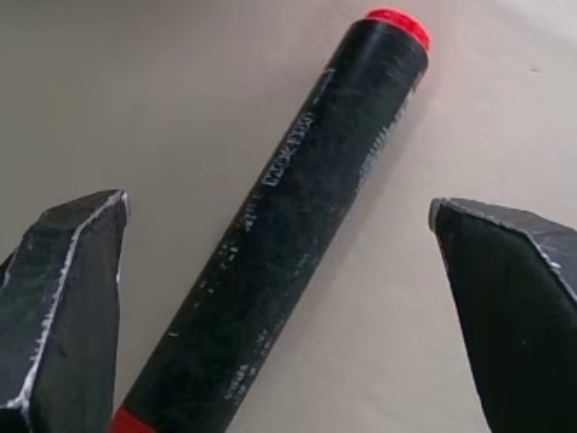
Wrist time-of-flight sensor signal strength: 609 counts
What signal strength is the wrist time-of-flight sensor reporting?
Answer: The wrist time-of-flight sensor is reporting a signal strength of 609 counts.
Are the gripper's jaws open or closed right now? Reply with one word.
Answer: Open
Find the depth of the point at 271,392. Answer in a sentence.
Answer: It's 0.131 m away.
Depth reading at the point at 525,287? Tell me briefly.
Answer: Roughly 0.079 m from the viewpoint.
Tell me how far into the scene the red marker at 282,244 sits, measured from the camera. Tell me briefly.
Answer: 0.128 m.
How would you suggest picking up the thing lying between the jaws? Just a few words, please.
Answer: Grip across its middle, gently.
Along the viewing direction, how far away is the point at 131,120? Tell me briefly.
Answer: Close to 0.142 m.
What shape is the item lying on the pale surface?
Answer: It is a long, straight cylinder.
